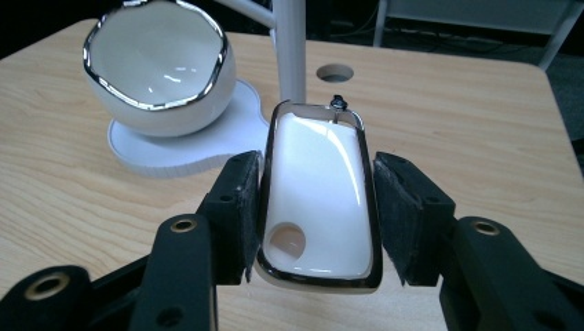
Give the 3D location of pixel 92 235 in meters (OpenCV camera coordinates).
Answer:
(-0.166, 0.058, 0.248)

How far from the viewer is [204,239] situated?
2.50 inches

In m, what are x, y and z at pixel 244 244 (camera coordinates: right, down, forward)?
(-0.012, 0.020, 0.075)

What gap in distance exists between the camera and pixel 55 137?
1.130 feet

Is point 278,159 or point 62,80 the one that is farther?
point 62,80

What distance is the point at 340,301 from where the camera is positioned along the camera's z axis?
20.0cm

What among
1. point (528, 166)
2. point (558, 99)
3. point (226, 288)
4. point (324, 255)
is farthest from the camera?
point (558, 99)

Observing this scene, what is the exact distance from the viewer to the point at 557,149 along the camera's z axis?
0.280 meters

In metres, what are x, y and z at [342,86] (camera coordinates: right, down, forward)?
(0.064, -0.099, 0.377)

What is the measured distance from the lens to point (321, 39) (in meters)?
1.831

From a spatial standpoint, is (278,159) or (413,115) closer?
(278,159)

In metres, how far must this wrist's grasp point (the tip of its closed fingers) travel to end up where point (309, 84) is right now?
0.296

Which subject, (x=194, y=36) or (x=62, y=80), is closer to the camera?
(x=194, y=36)

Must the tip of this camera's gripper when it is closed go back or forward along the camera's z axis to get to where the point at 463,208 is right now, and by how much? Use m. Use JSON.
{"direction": "forward", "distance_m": 0.130}

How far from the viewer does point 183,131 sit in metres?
0.281

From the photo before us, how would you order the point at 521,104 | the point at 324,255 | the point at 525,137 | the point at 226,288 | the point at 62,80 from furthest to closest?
the point at 62,80, the point at 521,104, the point at 525,137, the point at 226,288, the point at 324,255

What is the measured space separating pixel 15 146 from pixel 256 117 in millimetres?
279

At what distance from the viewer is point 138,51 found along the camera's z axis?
1.000 feet

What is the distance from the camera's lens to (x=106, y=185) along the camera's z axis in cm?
28.6

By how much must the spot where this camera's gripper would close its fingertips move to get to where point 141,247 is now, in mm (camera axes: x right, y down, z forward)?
(-129, 59, 125)

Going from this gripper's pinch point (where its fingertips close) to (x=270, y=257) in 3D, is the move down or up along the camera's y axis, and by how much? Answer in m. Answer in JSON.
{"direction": "down", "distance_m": 0.019}

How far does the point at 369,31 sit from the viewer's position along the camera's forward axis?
1916 mm

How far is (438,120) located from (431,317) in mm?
206

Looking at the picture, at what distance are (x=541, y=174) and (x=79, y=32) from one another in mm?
739

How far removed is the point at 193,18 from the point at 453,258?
0.307 meters

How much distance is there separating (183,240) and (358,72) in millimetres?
379
